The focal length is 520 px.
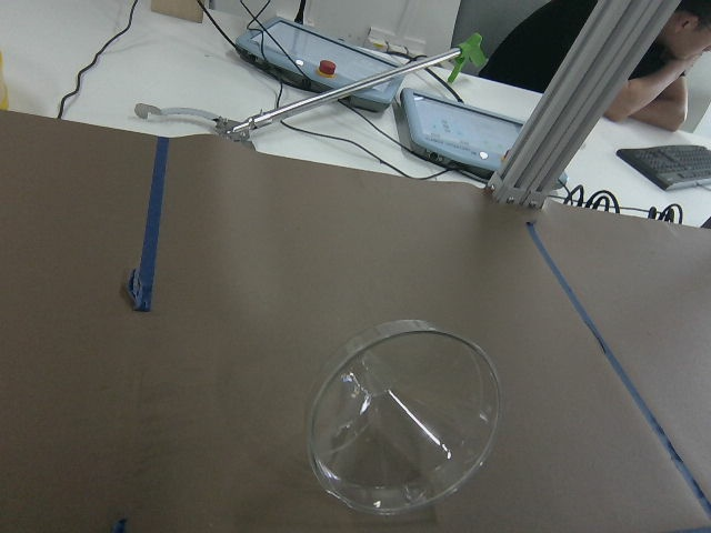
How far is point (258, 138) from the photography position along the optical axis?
28.22 inches

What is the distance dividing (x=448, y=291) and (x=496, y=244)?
118 millimetres

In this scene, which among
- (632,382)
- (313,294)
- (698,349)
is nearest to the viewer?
(313,294)

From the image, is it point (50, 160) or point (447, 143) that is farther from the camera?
point (447, 143)

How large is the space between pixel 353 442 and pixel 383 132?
2.059ft

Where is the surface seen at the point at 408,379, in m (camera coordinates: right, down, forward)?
(0.037, 0.079, 0.366)

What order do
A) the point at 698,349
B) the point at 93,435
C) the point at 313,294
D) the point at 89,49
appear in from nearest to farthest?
the point at 93,435 → the point at 313,294 → the point at 698,349 → the point at 89,49

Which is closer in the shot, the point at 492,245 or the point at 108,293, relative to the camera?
the point at 108,293

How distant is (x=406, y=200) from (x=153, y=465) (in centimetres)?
37.5

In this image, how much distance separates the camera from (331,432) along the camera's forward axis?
0.32m

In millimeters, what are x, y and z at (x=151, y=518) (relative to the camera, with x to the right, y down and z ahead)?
(-98, 120, 248)

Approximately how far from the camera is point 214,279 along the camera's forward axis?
1.254ft

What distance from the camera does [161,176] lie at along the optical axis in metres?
0.46

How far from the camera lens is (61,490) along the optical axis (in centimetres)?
24.5

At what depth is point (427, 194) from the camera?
0.58m

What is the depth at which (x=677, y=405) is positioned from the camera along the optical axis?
43.5 centimetres

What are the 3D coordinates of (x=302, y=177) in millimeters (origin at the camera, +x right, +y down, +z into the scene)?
(-54, -94, 526)

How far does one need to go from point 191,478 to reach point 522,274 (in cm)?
37.2

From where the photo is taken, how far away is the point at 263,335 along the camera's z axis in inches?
14.01

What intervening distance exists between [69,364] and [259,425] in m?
0.11

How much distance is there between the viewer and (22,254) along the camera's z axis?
1.126ft

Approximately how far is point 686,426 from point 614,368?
0.07 meters

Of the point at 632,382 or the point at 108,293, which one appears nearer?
the point at 108,293
